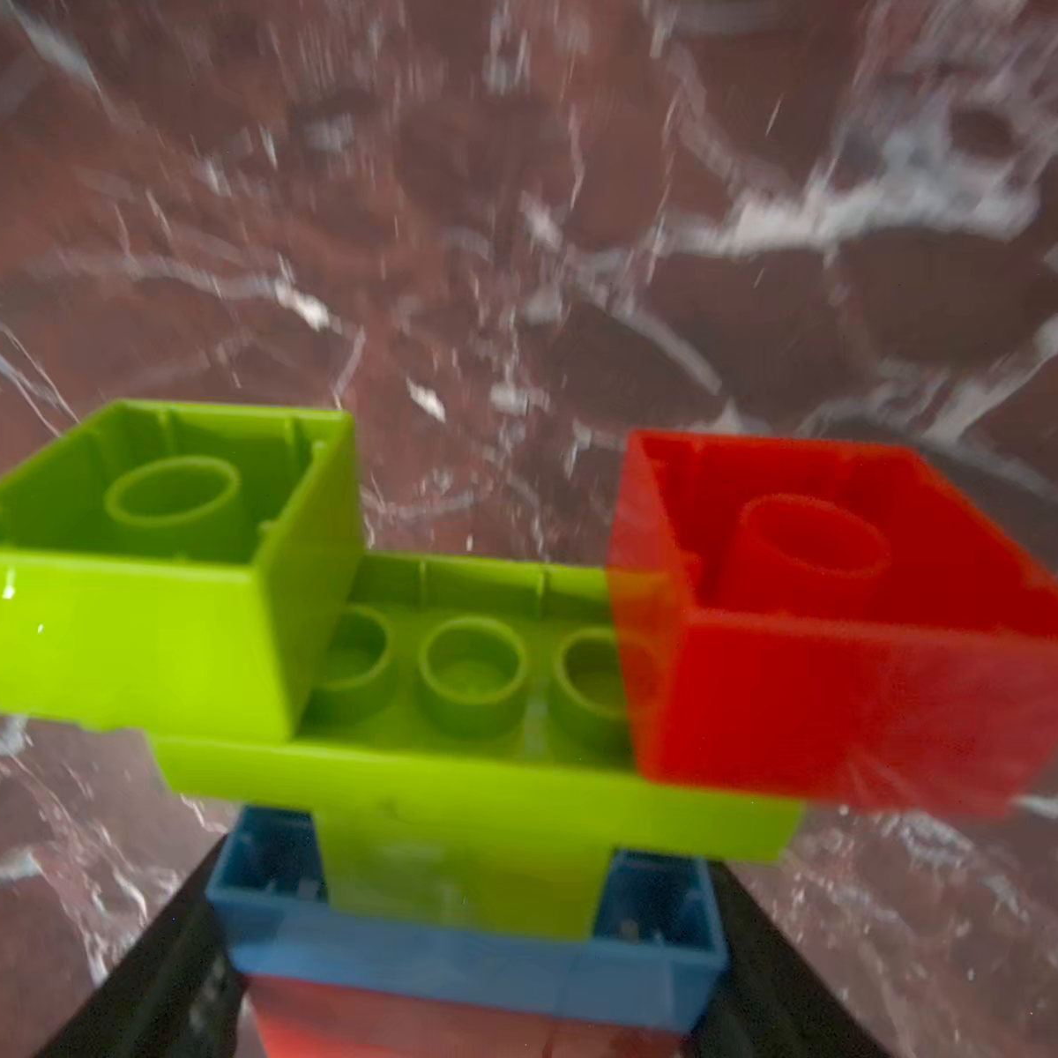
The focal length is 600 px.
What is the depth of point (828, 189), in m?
0.197
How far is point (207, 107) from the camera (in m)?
0.211
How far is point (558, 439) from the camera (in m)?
0.202
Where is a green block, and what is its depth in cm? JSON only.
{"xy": [136, 582], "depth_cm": 4.8}
